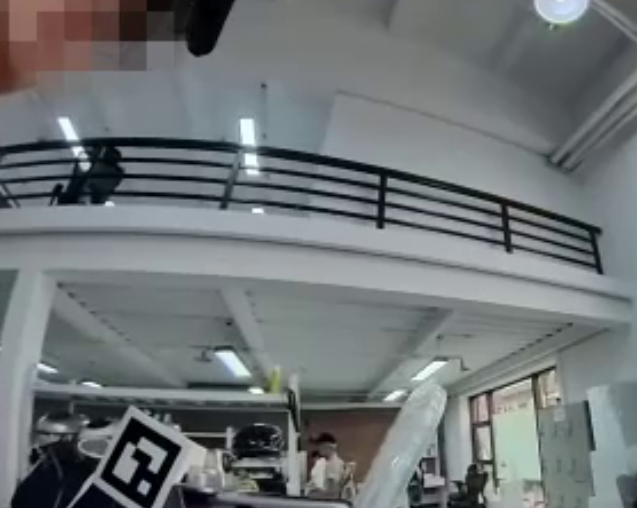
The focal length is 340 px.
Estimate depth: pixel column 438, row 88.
About 418.7 centimetres
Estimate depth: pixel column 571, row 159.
About 381.6 centimetres
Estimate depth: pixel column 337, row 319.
About 392.6 centimetres
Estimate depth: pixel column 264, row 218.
About 280.4 centimetres
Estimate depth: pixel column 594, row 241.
About 326.8 centimetres
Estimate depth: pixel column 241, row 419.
About 576.3 centimetres
